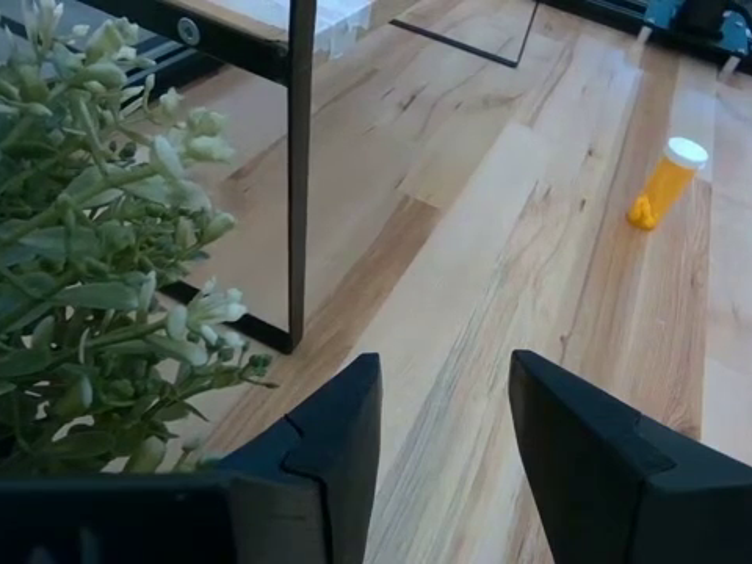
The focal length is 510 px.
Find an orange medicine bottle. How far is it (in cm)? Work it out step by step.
Pixel: (683, 159)
Opposite edges: (644, 229), (692, 141)
Size in pixels = √((692 − 644)² + (229 − 141)²) = 100 px
True size ≈ 6.5 cm
Distance from the camera = focal length × true size / size in pixels = 510 × 6.5 / 100 = 33.1 cm
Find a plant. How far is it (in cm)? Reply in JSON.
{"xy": [50, 226], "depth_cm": 9.0}
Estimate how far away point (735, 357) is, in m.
0.295
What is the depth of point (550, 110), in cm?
46.1
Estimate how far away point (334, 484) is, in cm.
6.4
